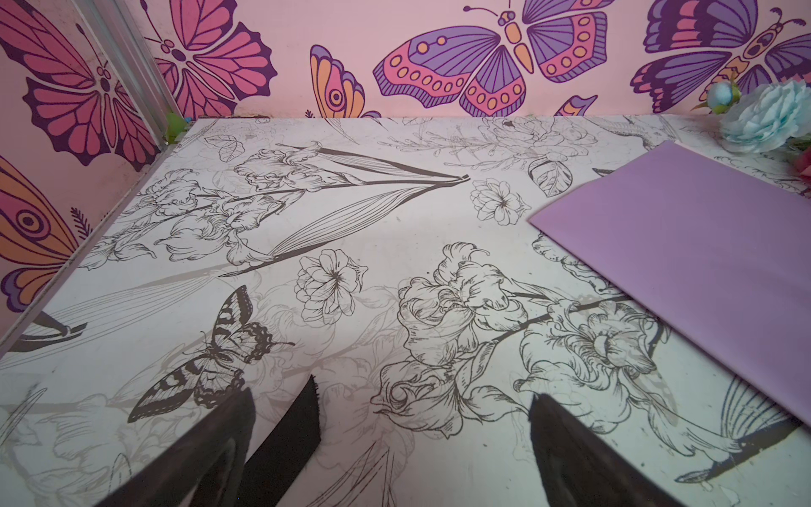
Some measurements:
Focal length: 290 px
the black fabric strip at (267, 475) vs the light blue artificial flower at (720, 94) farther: The light blue artificial flower.
